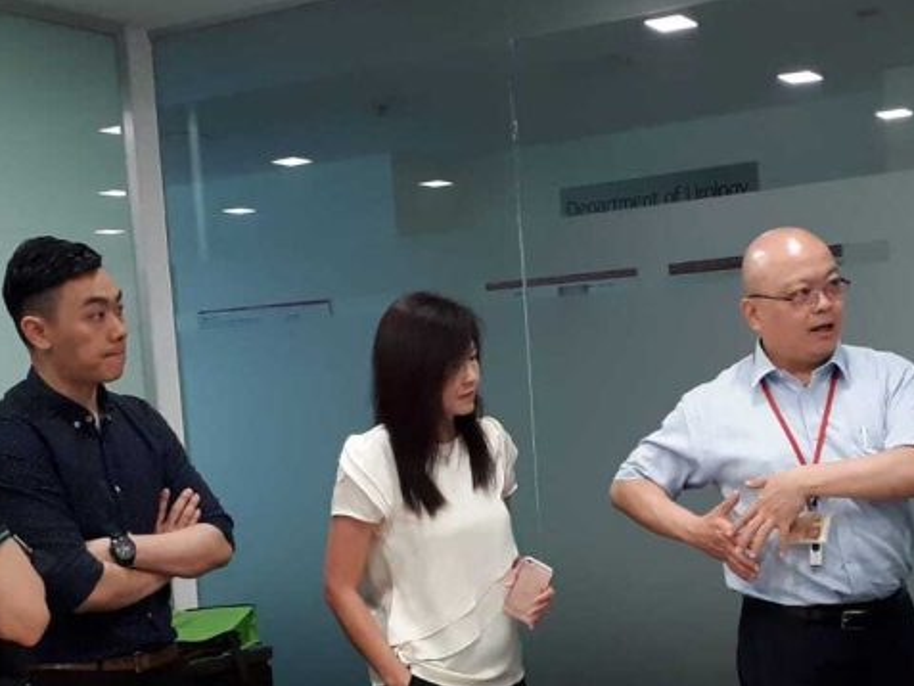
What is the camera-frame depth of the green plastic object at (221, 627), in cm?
454.3
